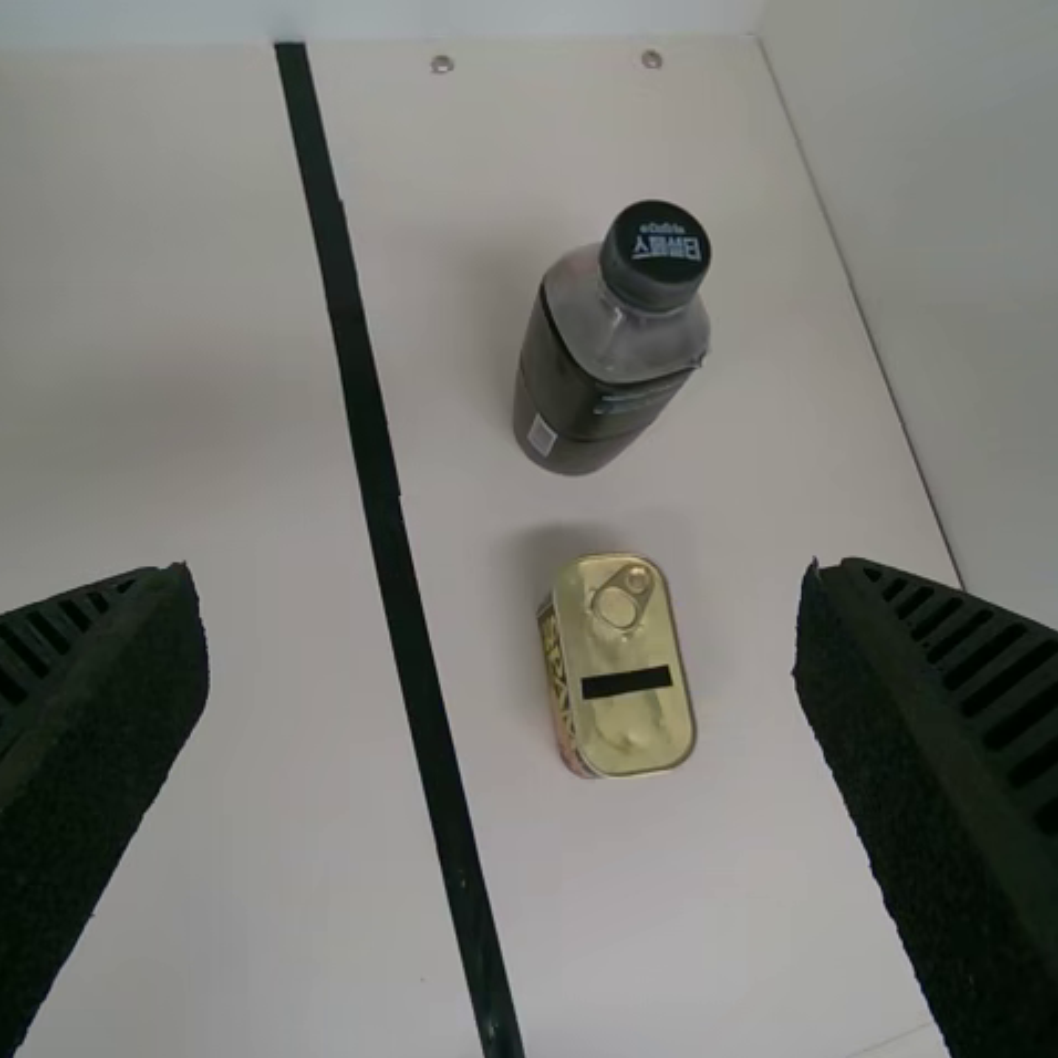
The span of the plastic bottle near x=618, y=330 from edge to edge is 3 inches.
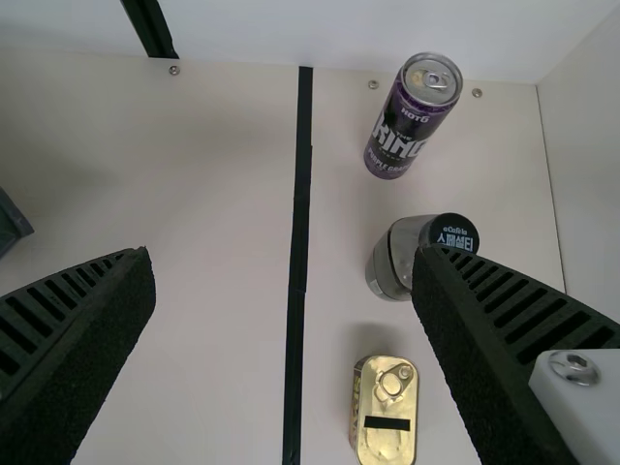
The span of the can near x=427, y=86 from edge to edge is 2 inches.
